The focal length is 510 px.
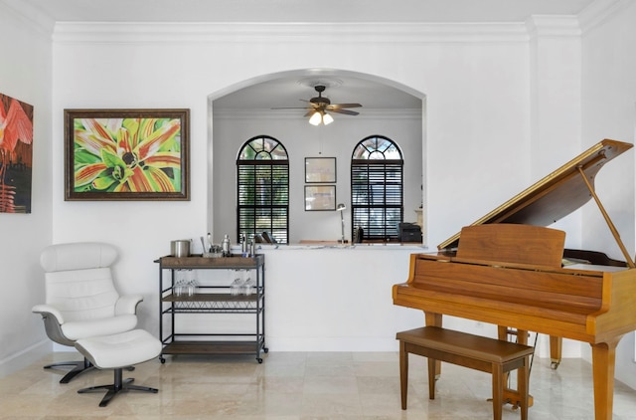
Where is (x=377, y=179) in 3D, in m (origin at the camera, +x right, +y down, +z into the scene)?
(1.06, -0.54, 9.07)

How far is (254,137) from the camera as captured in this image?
900 cm

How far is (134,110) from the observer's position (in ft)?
14.9

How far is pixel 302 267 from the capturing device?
4.67 meters

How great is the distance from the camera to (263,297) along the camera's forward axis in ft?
15.2

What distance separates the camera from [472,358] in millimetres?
2799

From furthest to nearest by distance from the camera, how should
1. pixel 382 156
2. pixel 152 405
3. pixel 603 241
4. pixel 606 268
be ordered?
pixel 382 156
pixel 603 241
pixel 152 405
pixel 606 268

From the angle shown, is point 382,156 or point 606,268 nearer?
point 606,268

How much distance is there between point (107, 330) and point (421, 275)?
2.30 metres

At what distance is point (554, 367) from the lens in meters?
4.05

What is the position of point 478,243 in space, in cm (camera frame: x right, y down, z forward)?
(96, 20, 304)

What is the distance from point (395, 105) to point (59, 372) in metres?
6.47

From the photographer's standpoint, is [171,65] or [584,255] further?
[171,65]

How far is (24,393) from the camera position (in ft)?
11.6

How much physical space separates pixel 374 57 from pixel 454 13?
777 mm

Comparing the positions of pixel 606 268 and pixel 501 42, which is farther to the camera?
pixel 501 42

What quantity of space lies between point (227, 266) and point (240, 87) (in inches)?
66.8

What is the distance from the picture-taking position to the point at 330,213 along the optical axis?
9.04 meters

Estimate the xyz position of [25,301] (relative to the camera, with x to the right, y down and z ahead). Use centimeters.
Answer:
(-243, 75, 421)

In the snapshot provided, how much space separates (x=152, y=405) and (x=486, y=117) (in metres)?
3.60

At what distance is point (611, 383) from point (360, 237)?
6307mm

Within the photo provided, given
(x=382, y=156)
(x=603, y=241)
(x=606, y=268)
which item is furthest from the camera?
(x=382, y=156)

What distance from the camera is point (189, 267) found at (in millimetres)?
4250
